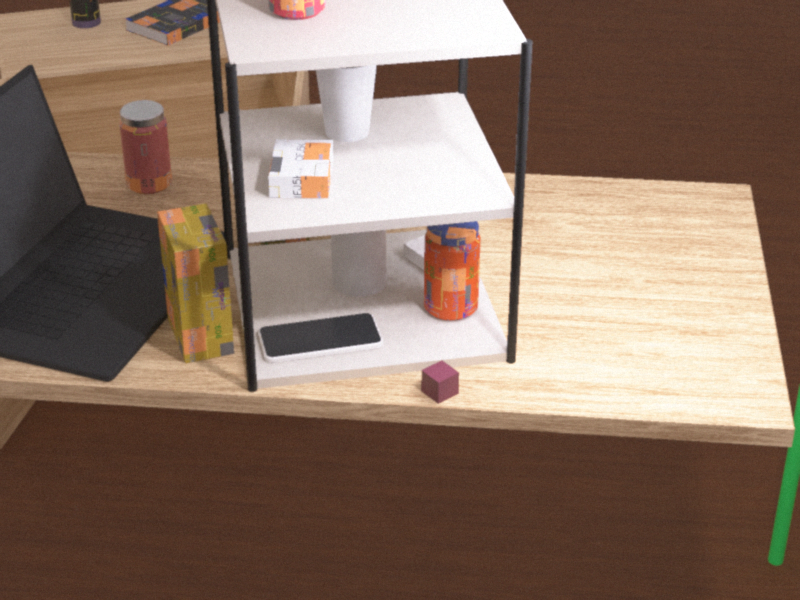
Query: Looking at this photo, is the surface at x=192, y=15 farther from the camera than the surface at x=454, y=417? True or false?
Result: true
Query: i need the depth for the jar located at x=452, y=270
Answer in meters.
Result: approx. 1.88 m
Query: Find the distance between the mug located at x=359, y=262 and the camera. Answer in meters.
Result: approx. 1.95 m
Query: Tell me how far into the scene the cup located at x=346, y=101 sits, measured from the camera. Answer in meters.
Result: approx. 1.85 m
